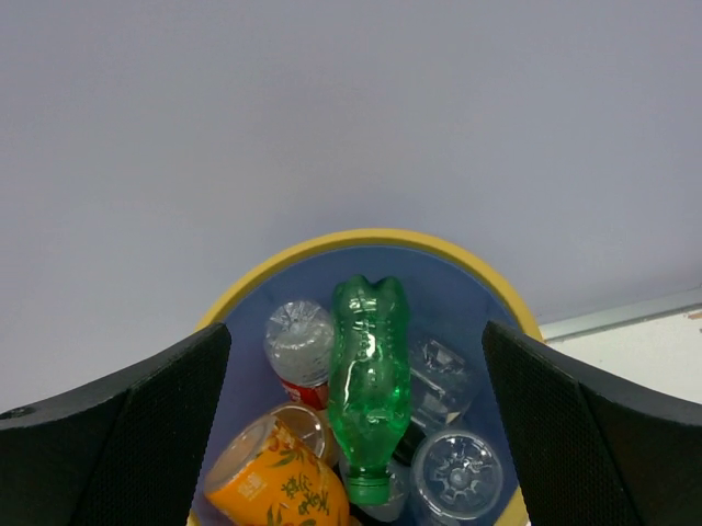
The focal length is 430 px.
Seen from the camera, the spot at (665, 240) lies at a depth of 474 mm.
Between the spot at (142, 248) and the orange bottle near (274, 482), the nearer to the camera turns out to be the orange bottle near (274, 482).
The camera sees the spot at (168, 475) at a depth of 101 mm.
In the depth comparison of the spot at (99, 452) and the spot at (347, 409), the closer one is the spot at (99, 452).
